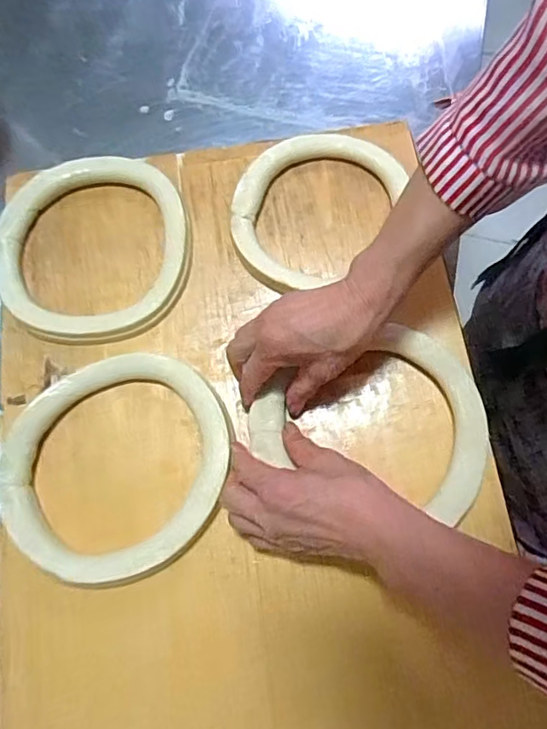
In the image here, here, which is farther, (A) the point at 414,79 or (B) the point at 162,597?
(A) the point at 414,79

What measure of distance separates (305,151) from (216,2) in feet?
0.794

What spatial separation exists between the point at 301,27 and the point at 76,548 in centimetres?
56.7

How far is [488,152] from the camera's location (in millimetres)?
314

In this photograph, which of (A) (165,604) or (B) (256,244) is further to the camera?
(B) (256,244)

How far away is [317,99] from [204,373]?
0.314 m

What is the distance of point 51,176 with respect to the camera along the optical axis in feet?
1.737

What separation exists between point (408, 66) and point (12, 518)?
56.3cm

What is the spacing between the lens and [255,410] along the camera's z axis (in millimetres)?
451

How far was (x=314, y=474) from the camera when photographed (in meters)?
0.385

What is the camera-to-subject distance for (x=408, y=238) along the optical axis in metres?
0.363

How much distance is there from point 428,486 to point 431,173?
246mm

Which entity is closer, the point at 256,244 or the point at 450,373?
the point at 450,373

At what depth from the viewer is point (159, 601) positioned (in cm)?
45.3

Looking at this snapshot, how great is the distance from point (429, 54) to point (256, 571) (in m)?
0.538

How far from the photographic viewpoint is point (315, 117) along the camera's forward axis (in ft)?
1.799

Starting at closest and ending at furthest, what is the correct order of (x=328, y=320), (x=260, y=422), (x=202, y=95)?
(x=328, y=320), (x=260, y=422), (x=202, y=95)

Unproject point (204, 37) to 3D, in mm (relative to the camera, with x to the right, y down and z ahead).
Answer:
(-73, -363, 584)

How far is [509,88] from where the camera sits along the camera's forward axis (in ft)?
0.969

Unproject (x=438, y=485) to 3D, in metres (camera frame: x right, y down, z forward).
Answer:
(0.136, 0.096, 0.437)

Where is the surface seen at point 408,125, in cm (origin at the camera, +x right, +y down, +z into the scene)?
(14.2, -24.9, 53.0)

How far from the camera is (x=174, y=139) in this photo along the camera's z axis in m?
0.556

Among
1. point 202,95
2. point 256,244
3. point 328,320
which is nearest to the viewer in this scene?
point 328,320
